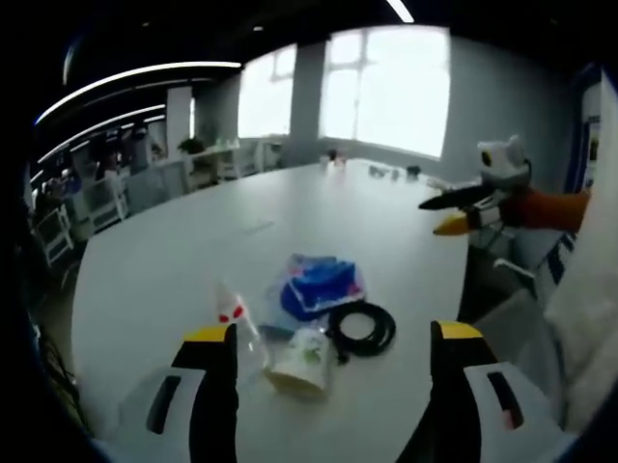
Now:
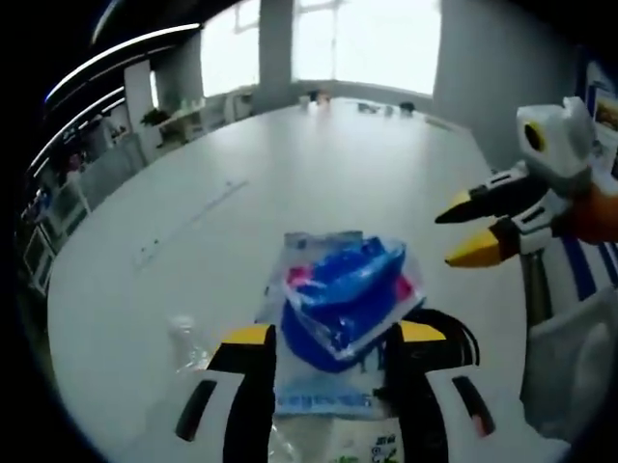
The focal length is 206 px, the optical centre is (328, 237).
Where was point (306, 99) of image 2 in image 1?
[326, 159]
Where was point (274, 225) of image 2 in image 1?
[287, 250]
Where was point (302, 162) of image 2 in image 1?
[312, 214]
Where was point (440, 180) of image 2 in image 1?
[412, 233]
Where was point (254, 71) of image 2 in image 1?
[285, 122]
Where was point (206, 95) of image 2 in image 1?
[240, 136]
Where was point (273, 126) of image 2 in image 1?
[295, 181]
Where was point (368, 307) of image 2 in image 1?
[329, 291]
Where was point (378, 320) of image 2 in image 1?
[334, 299]
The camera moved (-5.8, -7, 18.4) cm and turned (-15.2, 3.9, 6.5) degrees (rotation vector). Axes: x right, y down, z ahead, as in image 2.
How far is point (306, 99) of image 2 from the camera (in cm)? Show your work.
In image 1: (326, 159)
Lens distortion: too large to triangulate
Estimated depth ~ 106.9 cm
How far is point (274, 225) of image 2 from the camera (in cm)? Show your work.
In image 1: (287, 250)
Lens distortion: small
Without the rotation = (287, 250) rotated by (15.2, -3.9, -6.5) degrees = (270, 200)
Shift in y = 200 - 225 = -25 px
Pixels from centre = 200 - 237 = -37 px
Depth = (focal length * move down - pixels from centre * move ahead) / shift = (206 * (-7) - (-37) * 18.4) / (-25) = (-1442 - (-680.8)) / (-25) = -761.2 / (-25) = 30.4 cm
